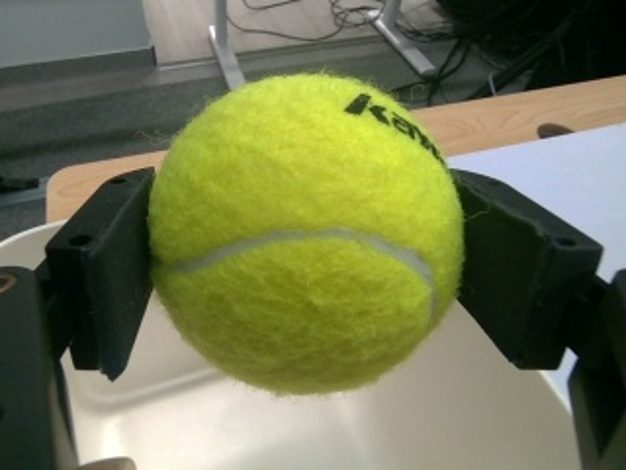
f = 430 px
Operator: Please determine how far apart the bin at pixel [464, 420] and the surface at [302, 69] are. [m]
Robot: Roughly 1.73m.
Operator: In this image, which is closer: the bin at pixel [464, 420] or the surface at [550, 310]?
Robot: Should be the surface at [550, 310].
Operator: Find the distance between the surface at [32, 112] and the surface at [83, 380]. [m]
Robot: Just about 1.49m.
Operator: How far back from the lens is the surface at [302, 69]? [m]
Robot: Estimated at 1.74m.
Operator: distance camera the surface at [96, 81]
[m]
Robot: Estimated at 1.51m.
Operator: how far apart the surface at [550, 310] and the surface at [450, 63]
[m]
Robot: 2.03m
Operator: From where this photo was taken, how far away is the surface at [450, 63]? [m]
Robot: Roughly 1.89m from the viewpoint.
